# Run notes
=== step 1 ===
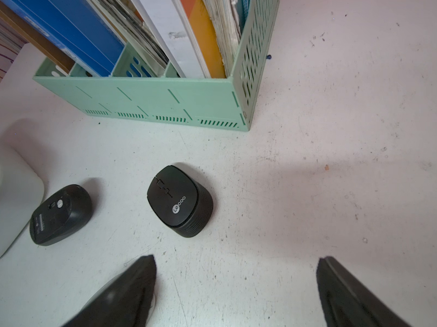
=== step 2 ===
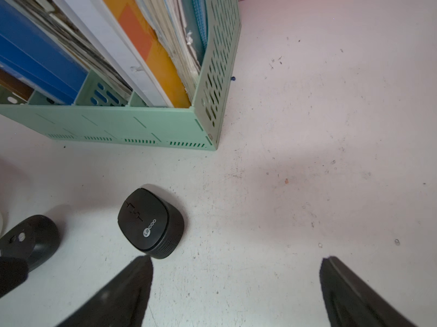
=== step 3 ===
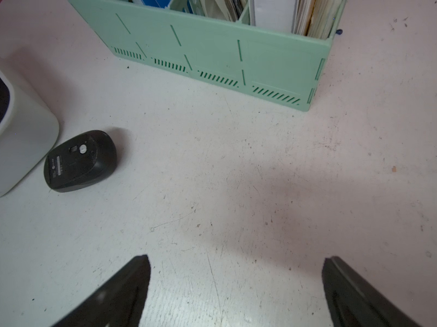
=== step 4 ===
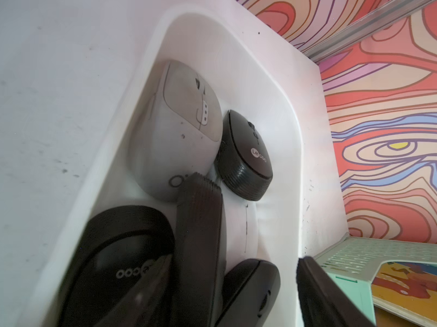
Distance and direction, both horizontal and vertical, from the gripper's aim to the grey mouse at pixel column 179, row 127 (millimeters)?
41 mm to the left and 53 mm up, roughly.
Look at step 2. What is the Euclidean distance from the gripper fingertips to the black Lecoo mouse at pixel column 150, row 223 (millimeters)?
It measures 164 mm.
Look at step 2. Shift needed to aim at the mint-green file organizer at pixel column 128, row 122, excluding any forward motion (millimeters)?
145 mm to the left and 27 mm up, roughly.
